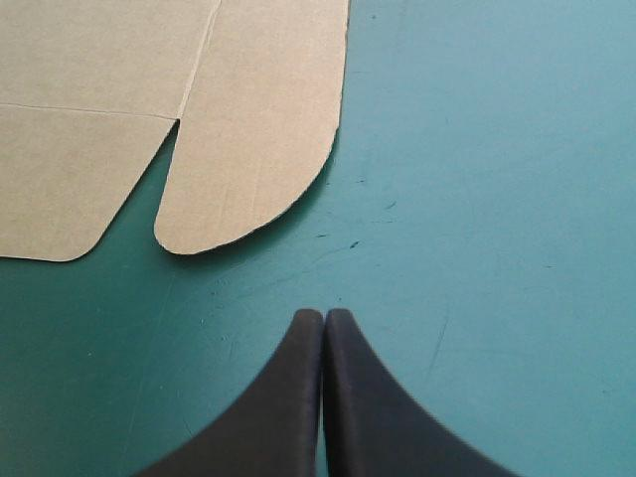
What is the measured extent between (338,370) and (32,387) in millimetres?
199

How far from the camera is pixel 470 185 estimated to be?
0.267 meters

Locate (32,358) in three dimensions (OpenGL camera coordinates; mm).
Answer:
(-134, -67, -233)

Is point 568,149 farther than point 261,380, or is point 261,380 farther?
point 568,149

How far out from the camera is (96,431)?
8.57 inches

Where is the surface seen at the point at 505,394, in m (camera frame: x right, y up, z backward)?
(0.082, -0.078, -0.216)

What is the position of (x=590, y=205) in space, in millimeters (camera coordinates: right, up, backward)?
(142, 5, -258)

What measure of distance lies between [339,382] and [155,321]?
17.5 centimetres

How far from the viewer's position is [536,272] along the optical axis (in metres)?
0.242

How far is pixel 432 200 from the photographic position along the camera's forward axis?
0.263 metres

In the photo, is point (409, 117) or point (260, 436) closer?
point (260, 436)

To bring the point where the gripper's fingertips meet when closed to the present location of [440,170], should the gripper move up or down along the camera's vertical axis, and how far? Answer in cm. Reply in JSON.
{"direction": "up", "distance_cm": 5.7}

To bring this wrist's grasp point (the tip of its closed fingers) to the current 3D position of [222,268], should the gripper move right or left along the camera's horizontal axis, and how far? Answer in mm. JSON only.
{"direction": "left", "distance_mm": 50}

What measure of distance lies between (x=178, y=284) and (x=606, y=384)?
20.2 cm

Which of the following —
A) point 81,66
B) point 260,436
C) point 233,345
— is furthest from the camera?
point 81,66

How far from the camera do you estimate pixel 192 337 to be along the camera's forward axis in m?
0.235

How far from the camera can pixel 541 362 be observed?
0.727ft

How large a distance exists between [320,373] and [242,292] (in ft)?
0.488

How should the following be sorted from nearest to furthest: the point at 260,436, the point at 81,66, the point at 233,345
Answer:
the point at 260,436, the point at 233,345, the point at 81,66

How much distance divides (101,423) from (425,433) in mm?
195

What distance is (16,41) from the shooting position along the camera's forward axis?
1.086ft

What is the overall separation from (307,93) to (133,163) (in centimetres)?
11.1

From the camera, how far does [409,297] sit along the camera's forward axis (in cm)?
23.8

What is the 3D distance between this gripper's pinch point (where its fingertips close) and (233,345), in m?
0.121

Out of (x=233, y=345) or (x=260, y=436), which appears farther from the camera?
(x=233, y=345)

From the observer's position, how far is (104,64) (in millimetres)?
319

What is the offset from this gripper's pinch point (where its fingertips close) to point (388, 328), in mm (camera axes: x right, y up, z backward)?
(32, -21, -109)
